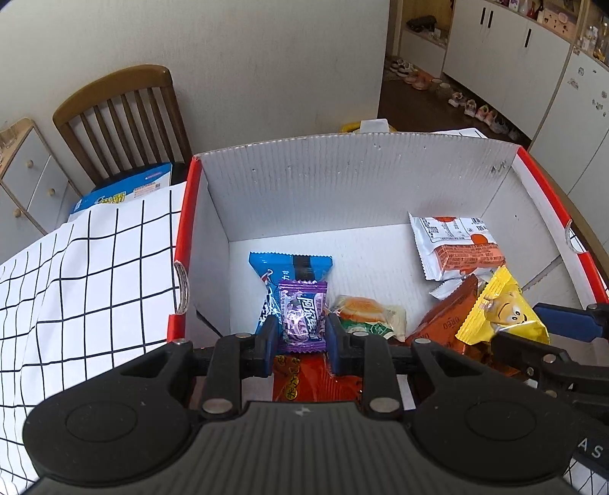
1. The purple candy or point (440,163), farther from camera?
point (440,163)
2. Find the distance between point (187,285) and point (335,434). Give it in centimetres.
~11.1 centimeters
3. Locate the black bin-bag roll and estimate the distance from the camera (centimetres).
not found
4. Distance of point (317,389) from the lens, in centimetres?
~14.2 centimeters
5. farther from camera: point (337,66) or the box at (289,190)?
point (337,66)
